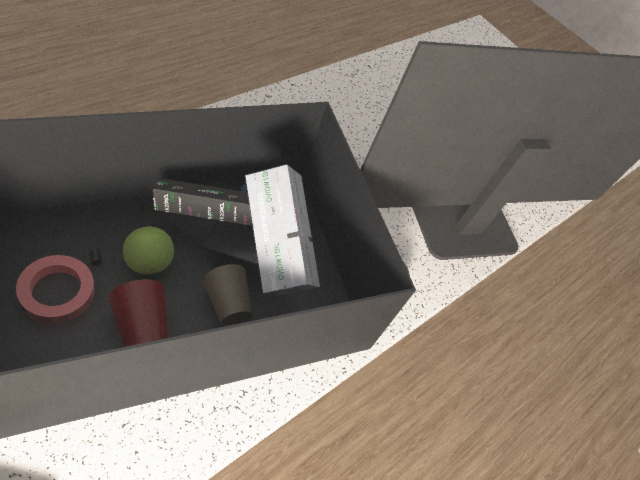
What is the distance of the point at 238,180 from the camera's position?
1.140m

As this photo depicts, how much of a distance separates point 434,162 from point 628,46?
10.166 ft

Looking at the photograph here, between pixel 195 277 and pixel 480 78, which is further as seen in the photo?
pixel 195 277

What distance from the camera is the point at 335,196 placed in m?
1.060

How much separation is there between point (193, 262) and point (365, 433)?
105.3cm

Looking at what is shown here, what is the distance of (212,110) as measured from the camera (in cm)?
95.7

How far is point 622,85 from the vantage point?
95.8 centimetres

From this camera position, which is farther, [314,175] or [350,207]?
[314,175]

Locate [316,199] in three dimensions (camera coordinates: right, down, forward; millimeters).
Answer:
(-7, -82, 1147)

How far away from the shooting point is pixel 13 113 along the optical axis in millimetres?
2195

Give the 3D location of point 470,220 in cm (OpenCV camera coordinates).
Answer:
(31.2, -4.0, 117.9)

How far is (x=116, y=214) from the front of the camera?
1049 millimetres

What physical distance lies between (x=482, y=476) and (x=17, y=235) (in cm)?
156.3

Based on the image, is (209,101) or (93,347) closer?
(93,347)

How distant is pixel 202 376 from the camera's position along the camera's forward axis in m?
0.858

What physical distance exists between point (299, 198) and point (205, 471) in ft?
1.440

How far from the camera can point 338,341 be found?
0.930 meters

